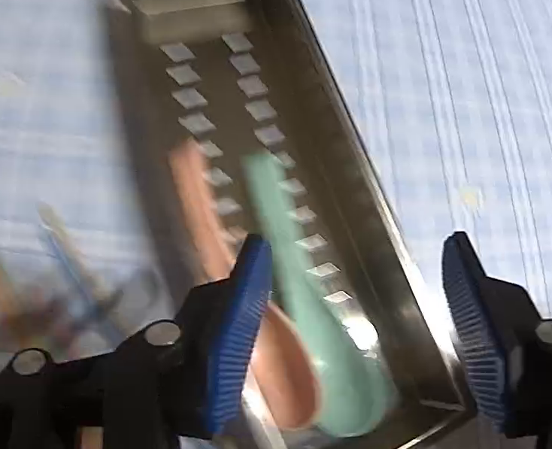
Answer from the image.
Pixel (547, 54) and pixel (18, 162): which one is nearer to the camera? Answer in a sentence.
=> Comparing pixel (547, 54) and pixel (18, 162), the smaller distance from the camera belongs to pixel (18, 162).
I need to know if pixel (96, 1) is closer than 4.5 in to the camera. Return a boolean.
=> False
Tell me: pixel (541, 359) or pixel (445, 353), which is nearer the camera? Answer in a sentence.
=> Of pixel (541, 359) and pixel (445, 353), the lower depth value goes to pixel (541, 359).
